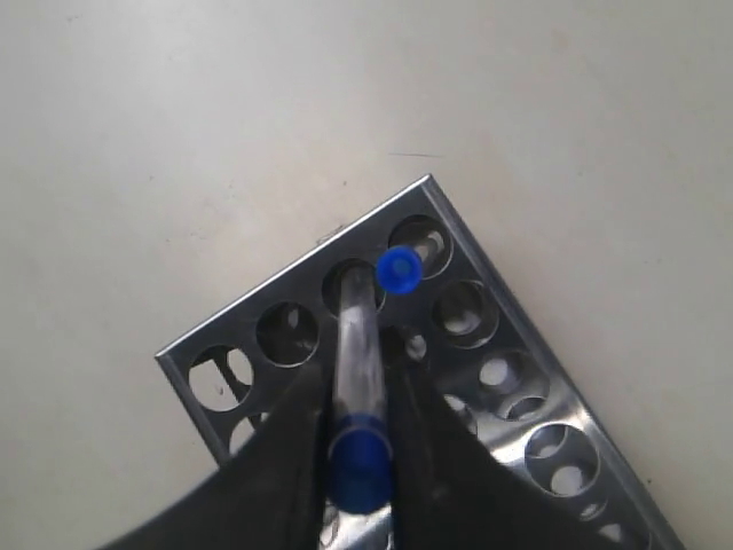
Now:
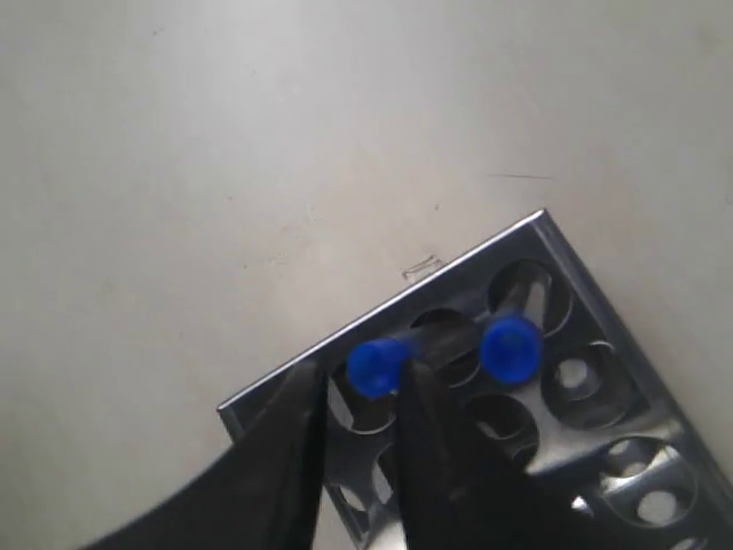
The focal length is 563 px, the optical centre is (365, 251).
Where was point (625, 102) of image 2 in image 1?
[499, 91]
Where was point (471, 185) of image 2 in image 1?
[374, 162]
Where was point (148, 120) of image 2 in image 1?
[62, 102]
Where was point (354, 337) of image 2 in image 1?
[277, 286]
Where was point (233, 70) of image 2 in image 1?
[148, 55]
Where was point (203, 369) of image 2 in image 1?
[128, 339]
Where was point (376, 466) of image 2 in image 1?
hidden
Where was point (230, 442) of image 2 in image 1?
[158, 405]
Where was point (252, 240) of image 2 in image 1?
[173, 215]
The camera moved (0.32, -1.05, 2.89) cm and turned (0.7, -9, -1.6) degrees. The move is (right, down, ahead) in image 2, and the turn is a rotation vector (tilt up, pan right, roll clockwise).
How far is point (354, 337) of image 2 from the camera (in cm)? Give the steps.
Same point in image 1: (277, 286)
Lens distortion: small
Without the rotation = (277, 286) rotated by (-0.7, 9, 1.6) degrees = (365, 291)
Disparity in y = 291 - 337 = -46 px
Pixels from centre = 291 - 251 = 40 px
Depth = (focal length * move down - pixels from centre * move ahead) / disparity = (563 * (-1.05) - 40 * 2.89) / (-46) = (-591.15 - 115.6) / (-46) = -706.75 / (-46) = 15.4 cm
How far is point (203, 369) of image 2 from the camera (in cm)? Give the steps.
Same point in image 1: (128, 339)
Lens distortion: small
Without the rotation = (128, 339) rotated by (-0.7, 9, 1.6) degrees = (224, 336)
Disparity in y = 336 - 369 = -33 px
Pixels from centre = 336 - 251 = 85 px
Depth = (focal length * move down - pixels from centre * move ahead) / disparity = (563 * (-1.05) - 85 * 2.89) / (-33) = (-591.15 - 245.65) / (-33) = -836.8 / (-33) = 25.4 cm
